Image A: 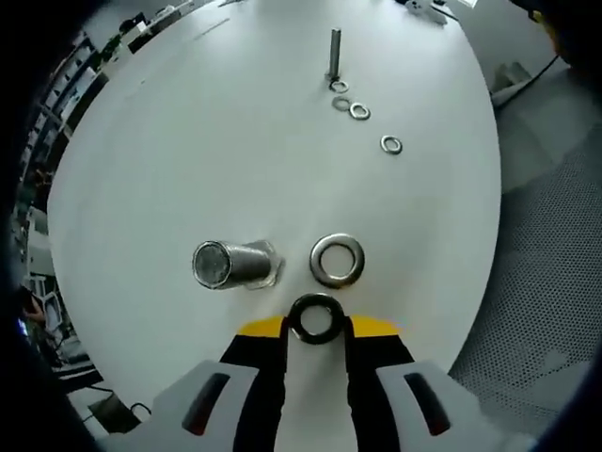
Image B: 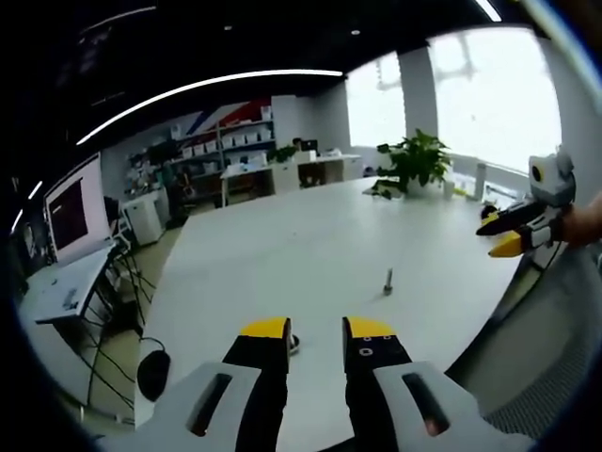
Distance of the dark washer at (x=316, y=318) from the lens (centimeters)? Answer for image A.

12.3

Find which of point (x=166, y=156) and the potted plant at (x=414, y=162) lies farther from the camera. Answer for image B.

point (x=166, y=156)

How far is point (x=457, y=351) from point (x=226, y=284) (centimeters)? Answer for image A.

18.1

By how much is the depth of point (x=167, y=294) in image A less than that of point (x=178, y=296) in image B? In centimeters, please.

28.7

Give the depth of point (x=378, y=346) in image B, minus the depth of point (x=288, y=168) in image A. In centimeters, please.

-7.1

